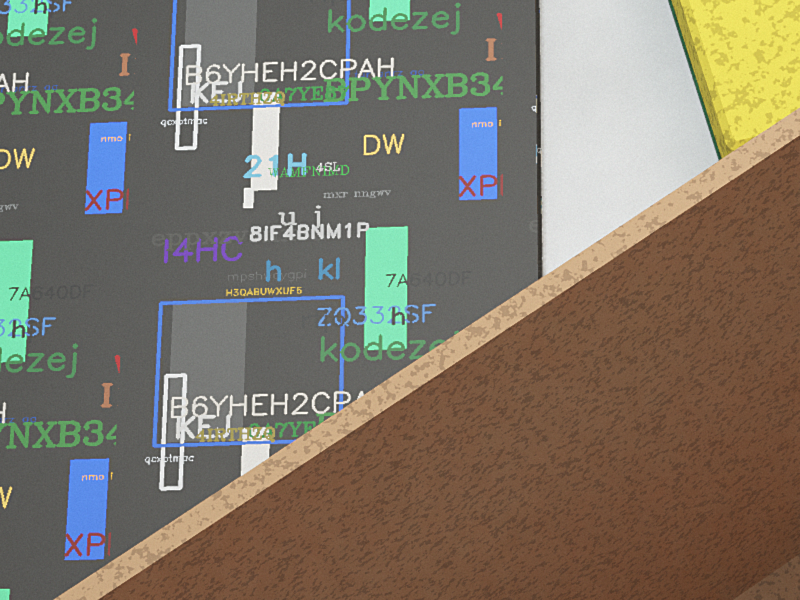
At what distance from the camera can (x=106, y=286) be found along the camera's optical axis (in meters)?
0.921

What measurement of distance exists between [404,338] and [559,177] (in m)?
0.076

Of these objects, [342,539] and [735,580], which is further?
[735,580]

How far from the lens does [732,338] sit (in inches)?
29.75

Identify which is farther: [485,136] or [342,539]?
[485,136]

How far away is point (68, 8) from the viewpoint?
3.159 feet

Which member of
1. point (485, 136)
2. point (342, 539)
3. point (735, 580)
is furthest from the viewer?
point (485, 136)

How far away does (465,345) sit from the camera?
2.240 feet

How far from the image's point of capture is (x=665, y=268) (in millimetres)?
707

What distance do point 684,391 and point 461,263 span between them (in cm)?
16.2

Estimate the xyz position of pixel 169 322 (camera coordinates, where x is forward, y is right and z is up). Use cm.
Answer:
(91.4, -6.1, -0.6)

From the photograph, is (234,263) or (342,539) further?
(234,263)

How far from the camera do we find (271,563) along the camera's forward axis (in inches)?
27.56

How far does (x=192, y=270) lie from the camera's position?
0.921 m

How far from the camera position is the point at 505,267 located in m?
0.912

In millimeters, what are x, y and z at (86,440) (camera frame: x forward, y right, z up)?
(900, -82, -37)

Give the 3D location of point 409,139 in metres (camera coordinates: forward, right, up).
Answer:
(0.933, 0.003, 0.043)

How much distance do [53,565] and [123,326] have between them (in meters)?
0.070

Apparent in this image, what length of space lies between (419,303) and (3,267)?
0.371 feet

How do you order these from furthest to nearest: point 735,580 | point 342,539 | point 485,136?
point 485,136
point 735,580
point 342,539

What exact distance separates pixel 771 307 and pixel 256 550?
13.6 centimetres

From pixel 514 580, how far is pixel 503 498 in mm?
45

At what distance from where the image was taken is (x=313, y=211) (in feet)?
3.037
